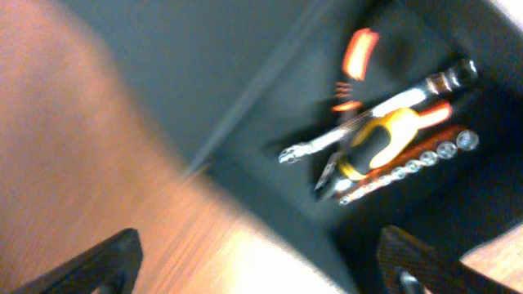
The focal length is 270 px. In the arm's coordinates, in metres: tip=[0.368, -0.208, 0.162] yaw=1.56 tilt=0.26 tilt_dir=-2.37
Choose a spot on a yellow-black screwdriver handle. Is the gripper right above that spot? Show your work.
Yellow-black screwdriver handle: pixel (387, 134)
Going straight down, the gripper lands at: (294, 135)
Error right in the picture: about 0.073 m
Error up in the picture: about 0.015 m
Picture right, in the arm's axes = (cos(yaw), sin(yaw)) = (cos(1.56), sin(1.56)) = (0.011, 1.000)
Picture up, in the arm's axes = (-sin(yaw), cos(yaw)) = (-1.000, 0.011)
Move = error right * picture right + error up * picture up = 0.073 * (0.011, 1.000) + 0.015 * (-1.000, 0.011) = (-0.014, 0.073) m
Target = tip + move = (0.368, -0.208) + (-0.014, 0.073) = (0.354, -0.135) m
Distance to move = sqrt((-0.014)^2 + 0.073^2) = 0.074 m
Lined up (within 0.02 m)? 0.074 >= 0.02, so no
